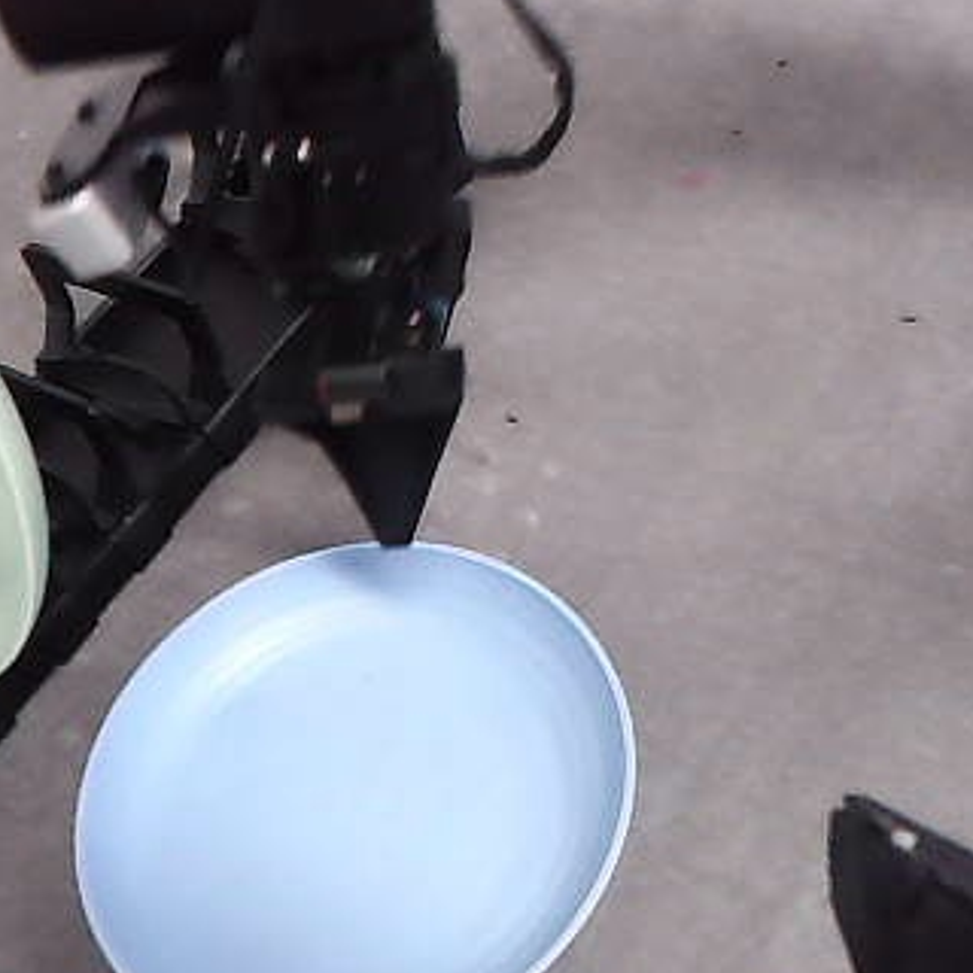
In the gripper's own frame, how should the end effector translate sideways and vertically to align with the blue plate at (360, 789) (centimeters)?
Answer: Left 0.7 cm, then down 17.8 cm.
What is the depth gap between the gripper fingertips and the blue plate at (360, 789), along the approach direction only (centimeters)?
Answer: Approximately 32.7 cm.
